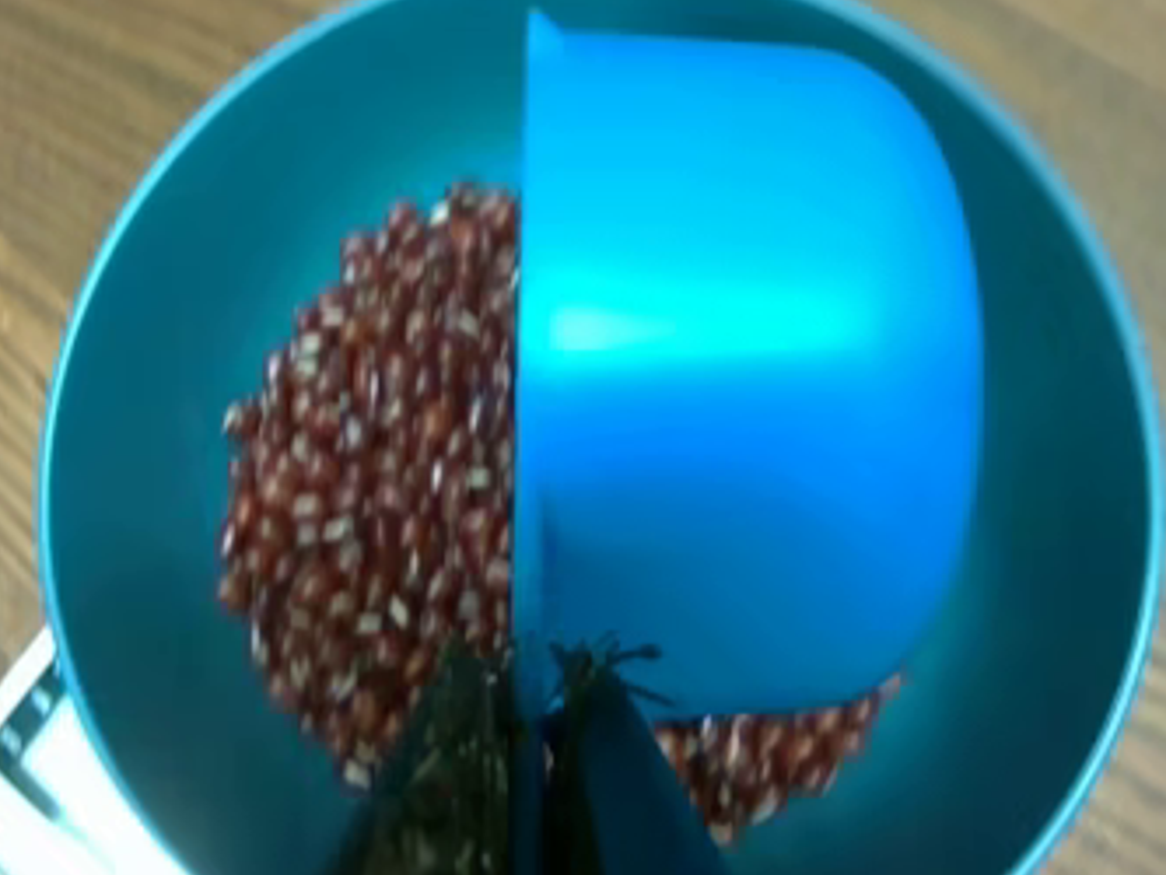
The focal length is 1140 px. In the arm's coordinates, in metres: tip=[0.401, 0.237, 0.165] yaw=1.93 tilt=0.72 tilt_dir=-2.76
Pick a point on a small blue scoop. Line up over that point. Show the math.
Small blue scoop: at (740, 379)
Spot straight below the gripper: (570, 672)
Offset right in the image: about 0.018 m
Offset up in the image: about 0.030 m
Image right, in the arm's axes = (cos(yaw), sin(yaw)) = (cos(1.93), sin(1.93)) = (-0.352, 0.936)
Image up, in the arm's axes = (-sin(yaw), cos(yaw)) = (-0.936, -0.352)
Move = offset right * image right + offset up * image up = 0.018 * (-0.352, 0.936) + 0.030 * (-0.936, -0.352) = (-0.034, 0.006) m
Target = tip + move = (0.401, 0.237) + (-0.034, 0.006) = (0.367, 0.243) m
Distance to move = sqrt((-0.034)^2 + 0.006^2) = 0.035 m
Lined up before moving (within 0.02 m)? 0.035 >= 0.02, so no
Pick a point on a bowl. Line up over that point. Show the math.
Bowl: at (145, 449)
Spot straight below the gripper: (570, 672)
Offset right in the image: about -0.072 m
Offset up in the image: about 0.037 m
Image right, in the arm's axes = (cos(yaw), sin(yaw)) = (cos(1.93), sin(1.93)) = (-0.352, 0.936)
Image up, in the arm's axes = (-sin(yaw), cos(yaw)) = (-0.936, -0.352)
Move = offset right * image right + offset up * image up = -0.072 * (-0.352, 0.936) + 0.037 * (-0.936, -0.352) = (-0.009, -0.080) m
Target = tip + move = (0.401, 0.237) + (-0.009, -0.080) = (0.392, 0.157) m
Distance to move = sqrt((-0.009)^2 + (-0.080)^2) = 0.081 m
Lined up before moving (within 0.02 m)? 0.081 >= 0.02, so no
